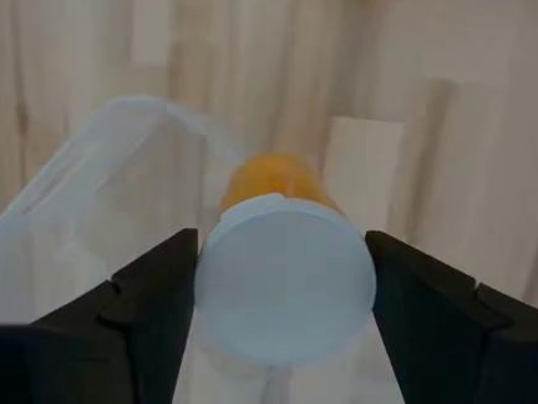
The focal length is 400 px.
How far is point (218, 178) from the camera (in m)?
0.240
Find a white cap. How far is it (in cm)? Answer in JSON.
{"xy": [287, 277], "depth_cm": 9.3}
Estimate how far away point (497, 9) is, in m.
0.209
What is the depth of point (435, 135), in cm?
22.7
